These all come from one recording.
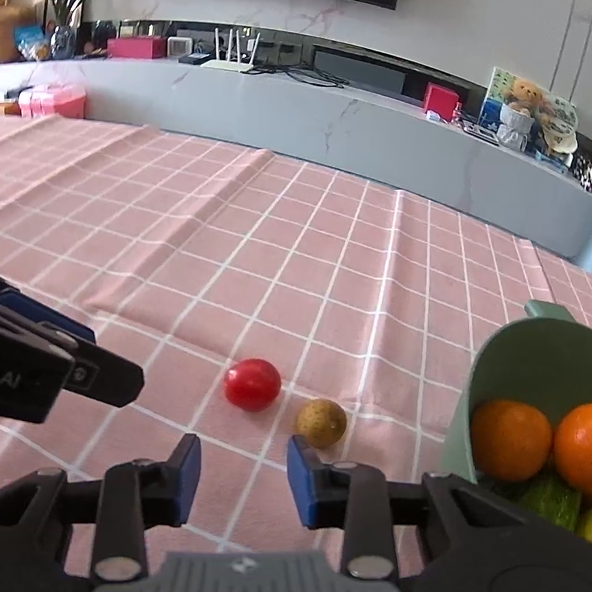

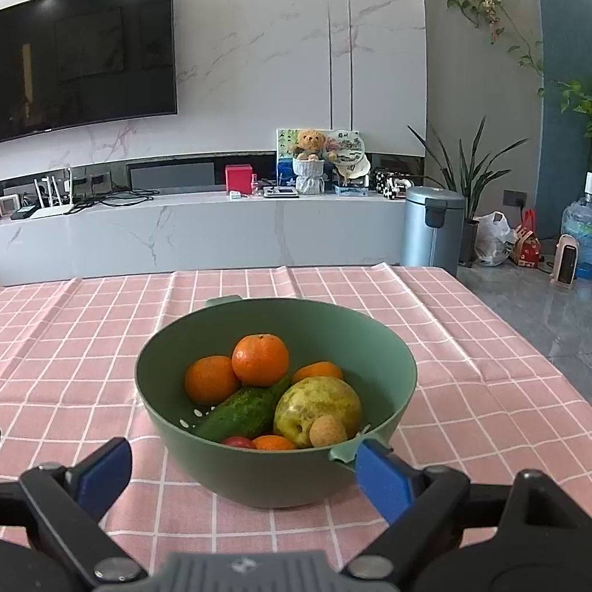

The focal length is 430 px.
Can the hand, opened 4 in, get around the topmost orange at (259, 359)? yes
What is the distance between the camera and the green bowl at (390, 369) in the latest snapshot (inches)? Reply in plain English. Roughly 12.4 in.
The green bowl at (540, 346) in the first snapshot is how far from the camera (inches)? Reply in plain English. 7.2 in or so.
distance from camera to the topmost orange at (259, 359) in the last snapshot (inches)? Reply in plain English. The camera is 12.3 in from the topmost orange at (259, 359) in the last snapshot.
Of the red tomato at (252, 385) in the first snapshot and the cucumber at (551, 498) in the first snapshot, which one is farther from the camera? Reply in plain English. Farther: the red tomato
